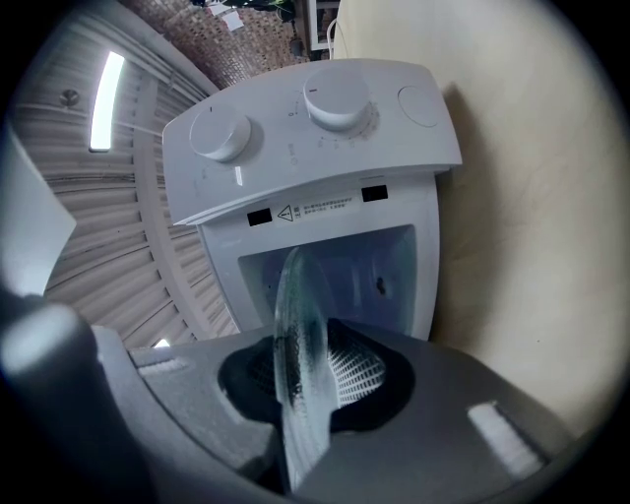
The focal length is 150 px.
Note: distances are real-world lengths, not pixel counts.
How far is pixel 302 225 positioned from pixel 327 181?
4.4cm

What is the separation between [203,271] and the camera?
1928mm

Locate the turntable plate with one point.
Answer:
(294, 331)

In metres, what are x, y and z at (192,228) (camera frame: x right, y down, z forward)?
(-1.920, -0.287, 1.832)

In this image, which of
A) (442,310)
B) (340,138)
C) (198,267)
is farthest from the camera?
(198,267)

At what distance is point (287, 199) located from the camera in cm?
11.6

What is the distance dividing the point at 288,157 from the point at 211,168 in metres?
0.06

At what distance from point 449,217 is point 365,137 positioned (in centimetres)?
11.9

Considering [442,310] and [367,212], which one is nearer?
[367,212]

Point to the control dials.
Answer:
(335, 99)

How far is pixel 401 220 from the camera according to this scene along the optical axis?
12.0cm

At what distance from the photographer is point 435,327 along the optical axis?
0.517 feet

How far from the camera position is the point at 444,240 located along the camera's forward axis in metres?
0.13

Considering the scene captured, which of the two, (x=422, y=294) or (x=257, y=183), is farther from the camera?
(x=422, y=294)

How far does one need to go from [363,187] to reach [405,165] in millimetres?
39

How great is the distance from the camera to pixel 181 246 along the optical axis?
1.60 meters

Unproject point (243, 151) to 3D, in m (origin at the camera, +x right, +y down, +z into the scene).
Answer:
(-0.047, -0.061, 0.077)

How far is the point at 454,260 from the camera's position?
0.400ft

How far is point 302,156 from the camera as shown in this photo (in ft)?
0.26
